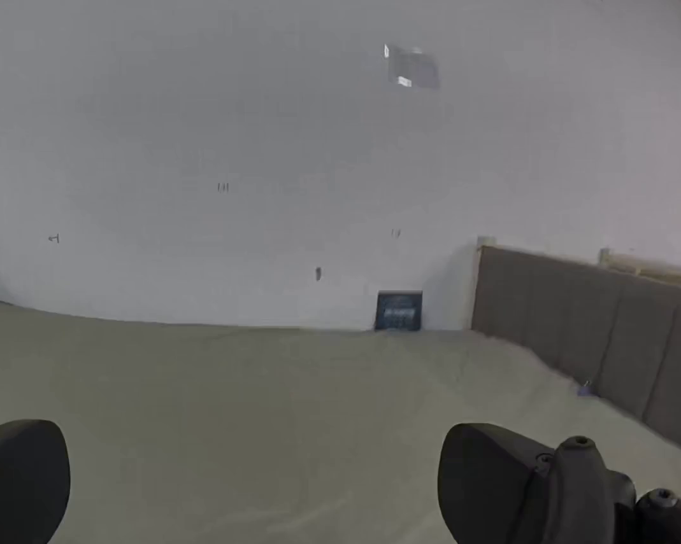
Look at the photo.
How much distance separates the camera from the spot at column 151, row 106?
around 102.7 cm
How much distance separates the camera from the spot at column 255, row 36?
around 107.3 cm
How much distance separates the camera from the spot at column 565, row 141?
around 140.9 cm
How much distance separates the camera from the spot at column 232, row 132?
around 110.6 cm
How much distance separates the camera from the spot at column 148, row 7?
around 95.8 cm
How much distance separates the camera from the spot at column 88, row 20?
around 90.4 cm
